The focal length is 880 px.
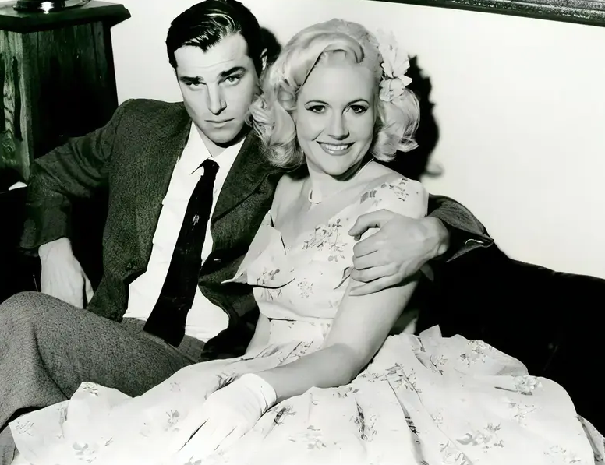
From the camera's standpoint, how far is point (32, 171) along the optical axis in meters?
2.11

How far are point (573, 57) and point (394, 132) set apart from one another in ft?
1.25

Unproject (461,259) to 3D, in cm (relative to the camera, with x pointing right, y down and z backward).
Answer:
(31, 5, -172)

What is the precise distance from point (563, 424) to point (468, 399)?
0.15 meters

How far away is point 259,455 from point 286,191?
66 centimetres

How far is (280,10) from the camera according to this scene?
219cm

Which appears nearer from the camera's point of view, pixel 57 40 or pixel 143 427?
pixel 143 427

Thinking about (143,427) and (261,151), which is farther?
(261,151)

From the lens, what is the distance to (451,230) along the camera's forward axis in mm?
1637

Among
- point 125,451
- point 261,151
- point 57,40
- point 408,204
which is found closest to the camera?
point 125,451

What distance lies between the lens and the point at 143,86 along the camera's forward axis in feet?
8.58

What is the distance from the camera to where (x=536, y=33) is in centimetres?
175

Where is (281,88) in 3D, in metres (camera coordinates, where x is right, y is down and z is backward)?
(-0.04, -0.27, -1.67)

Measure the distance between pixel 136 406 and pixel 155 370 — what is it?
32 centimetres

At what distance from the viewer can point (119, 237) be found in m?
2.02

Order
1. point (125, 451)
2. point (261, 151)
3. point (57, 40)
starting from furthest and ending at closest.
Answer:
point (57, 40)
point (261, 151)
point (125, 451)

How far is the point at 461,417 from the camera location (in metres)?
1.39

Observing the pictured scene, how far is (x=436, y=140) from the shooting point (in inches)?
77.3

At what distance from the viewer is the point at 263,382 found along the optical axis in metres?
1.38

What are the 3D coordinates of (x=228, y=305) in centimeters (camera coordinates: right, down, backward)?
(-15, 15, -183)

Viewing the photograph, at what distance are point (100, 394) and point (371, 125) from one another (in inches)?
26.7

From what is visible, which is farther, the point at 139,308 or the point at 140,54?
the point at 140,54

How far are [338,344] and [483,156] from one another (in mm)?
627
